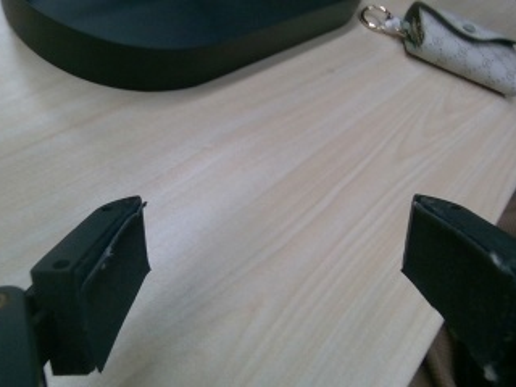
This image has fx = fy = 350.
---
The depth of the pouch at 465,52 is 297 mm.
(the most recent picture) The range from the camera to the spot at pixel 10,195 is 141 mm.
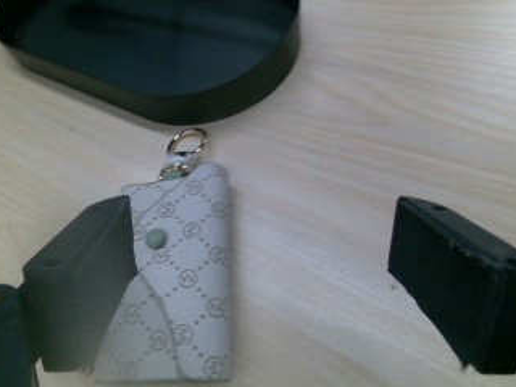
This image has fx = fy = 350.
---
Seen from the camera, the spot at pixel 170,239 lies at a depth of 169 mm.
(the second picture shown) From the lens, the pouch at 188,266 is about 161 mm away.
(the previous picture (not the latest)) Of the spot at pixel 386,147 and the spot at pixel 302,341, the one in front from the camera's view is the spot at pixel 302,341.
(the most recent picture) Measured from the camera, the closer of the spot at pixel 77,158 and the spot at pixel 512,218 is the spot at pixel 512,218.
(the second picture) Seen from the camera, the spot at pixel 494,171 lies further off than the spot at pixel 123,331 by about 38 mm.
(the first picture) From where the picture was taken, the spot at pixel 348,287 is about 171 mm away.
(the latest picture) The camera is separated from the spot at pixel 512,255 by 71 mm.
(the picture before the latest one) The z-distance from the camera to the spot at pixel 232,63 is 215 mm.
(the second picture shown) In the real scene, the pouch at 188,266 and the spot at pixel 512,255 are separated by 123 mm, point to point.
